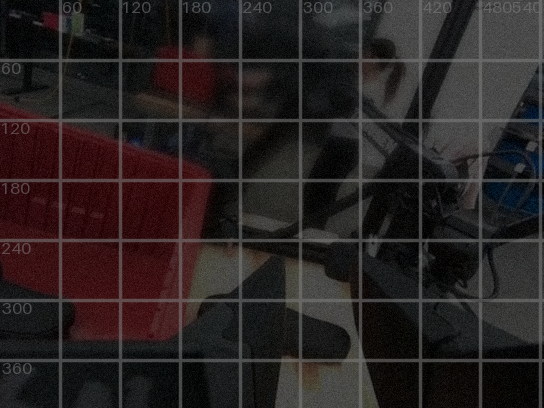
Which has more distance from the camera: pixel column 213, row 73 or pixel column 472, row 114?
pixel column 472, row 114
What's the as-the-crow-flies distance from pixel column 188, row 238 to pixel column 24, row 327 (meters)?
0.233 m
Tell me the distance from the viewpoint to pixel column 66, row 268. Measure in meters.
0.621 m
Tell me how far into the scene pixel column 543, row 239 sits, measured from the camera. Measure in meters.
5.083 m
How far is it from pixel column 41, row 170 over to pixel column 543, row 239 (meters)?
6.227 m
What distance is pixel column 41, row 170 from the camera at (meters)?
0.643 m
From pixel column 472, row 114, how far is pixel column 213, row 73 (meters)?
3.510 m
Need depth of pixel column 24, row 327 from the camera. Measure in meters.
0.459 m
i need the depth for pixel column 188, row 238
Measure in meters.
0.444 m
